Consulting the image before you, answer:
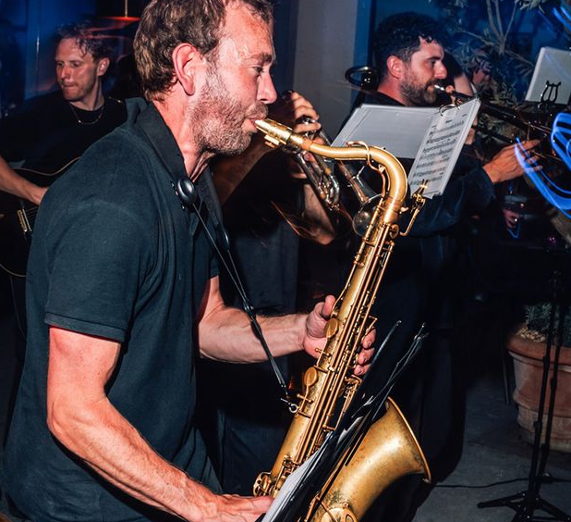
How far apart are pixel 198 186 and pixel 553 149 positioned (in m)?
3.02

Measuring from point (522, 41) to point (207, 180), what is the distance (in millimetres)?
7496

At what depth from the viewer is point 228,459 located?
13.1 ft

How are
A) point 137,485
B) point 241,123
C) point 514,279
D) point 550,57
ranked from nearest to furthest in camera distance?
point 137,485
point 241,123
point 550,57
point 514,279

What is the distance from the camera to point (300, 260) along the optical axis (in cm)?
601

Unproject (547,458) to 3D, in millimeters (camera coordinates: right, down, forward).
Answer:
(1871, 1410, 5705)

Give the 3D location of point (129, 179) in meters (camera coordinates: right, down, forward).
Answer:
(-0.39, -0.21, 2.00)

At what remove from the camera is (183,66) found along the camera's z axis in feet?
7.38

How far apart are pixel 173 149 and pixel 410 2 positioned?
322 inches

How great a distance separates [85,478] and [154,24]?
1307 mm

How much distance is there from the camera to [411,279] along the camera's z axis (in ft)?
13.8

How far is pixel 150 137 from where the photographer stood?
2.20 metres

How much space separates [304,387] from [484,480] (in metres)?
3.11

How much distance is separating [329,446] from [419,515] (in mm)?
3292

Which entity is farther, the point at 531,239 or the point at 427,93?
the point at 531,239

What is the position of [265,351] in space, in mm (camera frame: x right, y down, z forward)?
(-67, 305, 2682)

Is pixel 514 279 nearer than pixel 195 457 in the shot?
No

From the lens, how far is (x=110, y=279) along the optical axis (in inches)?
72.4

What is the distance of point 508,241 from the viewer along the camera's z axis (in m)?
7.11

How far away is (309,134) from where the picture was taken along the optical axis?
3685 mm

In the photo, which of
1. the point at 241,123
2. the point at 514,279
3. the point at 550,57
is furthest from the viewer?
the point at 514,279

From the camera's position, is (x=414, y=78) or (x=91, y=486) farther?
(x=414, y=78)

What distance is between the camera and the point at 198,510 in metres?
1.91
